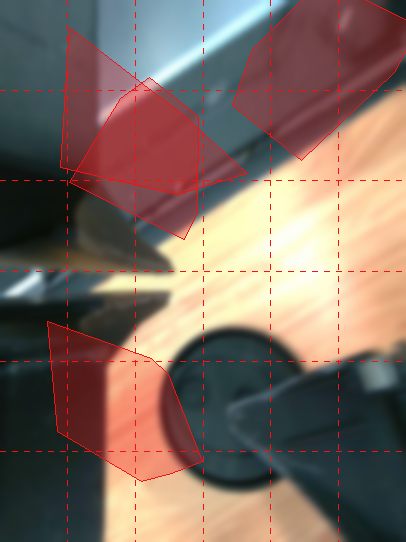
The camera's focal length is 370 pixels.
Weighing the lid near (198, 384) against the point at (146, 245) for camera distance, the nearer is the point at (146, 245).
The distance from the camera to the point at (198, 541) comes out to 26.4 cm.
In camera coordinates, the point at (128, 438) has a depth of 29.6 cm.
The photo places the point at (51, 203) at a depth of 4.7 cm.
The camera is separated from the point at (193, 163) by 35.8 cm.
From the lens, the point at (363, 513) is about 12.4 cm away.
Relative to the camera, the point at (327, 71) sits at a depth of 35.5 cm.
